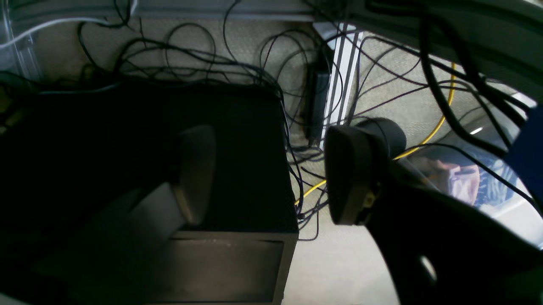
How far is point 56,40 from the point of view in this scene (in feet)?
1.898

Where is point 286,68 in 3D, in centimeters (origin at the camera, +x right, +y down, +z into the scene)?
(2.9, -23.4, 62.4)

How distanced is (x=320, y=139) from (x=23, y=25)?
2.439ft

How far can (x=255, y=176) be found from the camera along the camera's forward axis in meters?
0.318

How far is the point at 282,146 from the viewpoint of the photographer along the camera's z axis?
1.261 feet

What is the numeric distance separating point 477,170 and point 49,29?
1321 millimetres

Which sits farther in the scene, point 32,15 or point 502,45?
point 32,15

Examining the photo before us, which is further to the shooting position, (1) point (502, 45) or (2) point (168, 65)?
(2) point (168, 65)

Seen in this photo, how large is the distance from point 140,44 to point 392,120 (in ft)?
2.507

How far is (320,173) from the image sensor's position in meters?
0.773

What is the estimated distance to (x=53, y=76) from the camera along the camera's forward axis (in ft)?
2.063

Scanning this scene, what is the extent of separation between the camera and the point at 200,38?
0.581 m

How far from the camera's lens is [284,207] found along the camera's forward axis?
276 mm

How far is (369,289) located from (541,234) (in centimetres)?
79.6

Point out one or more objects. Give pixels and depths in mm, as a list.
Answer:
- dark box (220, 254): 268 mm

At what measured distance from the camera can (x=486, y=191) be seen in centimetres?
81.8

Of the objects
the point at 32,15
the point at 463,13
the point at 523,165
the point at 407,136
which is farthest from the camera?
the point at 407,136

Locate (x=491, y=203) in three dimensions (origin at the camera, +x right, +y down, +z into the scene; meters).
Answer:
(0.800, 0.181, 0.845)
